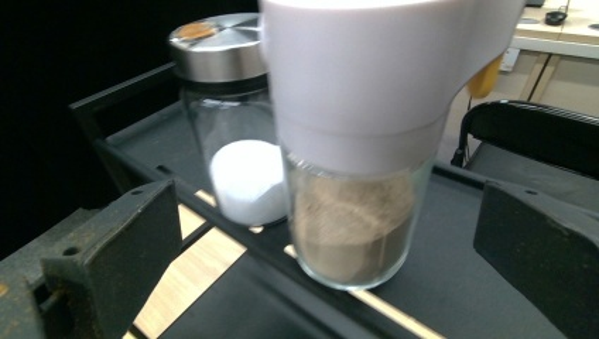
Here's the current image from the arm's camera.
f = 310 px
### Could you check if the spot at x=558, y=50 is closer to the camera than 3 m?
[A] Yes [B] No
A

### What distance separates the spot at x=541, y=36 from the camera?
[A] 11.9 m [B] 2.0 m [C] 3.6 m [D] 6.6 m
B

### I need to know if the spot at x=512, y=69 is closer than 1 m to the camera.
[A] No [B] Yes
A

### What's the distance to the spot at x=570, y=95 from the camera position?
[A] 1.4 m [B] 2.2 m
B

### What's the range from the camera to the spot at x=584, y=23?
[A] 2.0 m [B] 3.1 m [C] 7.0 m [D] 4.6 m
A

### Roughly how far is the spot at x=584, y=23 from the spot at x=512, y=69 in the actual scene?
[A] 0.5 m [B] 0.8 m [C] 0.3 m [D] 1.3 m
A

